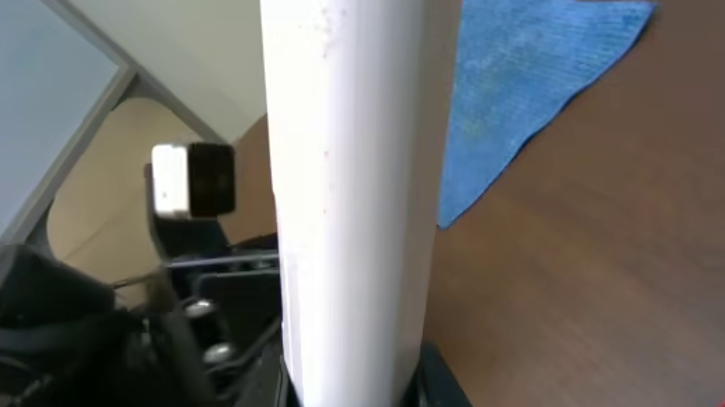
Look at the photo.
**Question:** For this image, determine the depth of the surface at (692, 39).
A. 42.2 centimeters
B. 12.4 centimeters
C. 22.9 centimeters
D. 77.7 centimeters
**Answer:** A.

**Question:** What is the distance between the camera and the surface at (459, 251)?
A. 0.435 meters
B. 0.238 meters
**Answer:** A.

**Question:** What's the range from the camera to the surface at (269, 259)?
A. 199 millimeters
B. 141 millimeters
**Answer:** A.

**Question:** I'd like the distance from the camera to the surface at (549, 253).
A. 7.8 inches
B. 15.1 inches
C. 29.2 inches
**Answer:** B.

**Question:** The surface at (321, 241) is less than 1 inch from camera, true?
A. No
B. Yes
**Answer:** A.

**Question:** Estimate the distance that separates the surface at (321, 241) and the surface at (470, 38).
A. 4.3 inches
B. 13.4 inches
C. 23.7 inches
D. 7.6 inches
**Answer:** C.

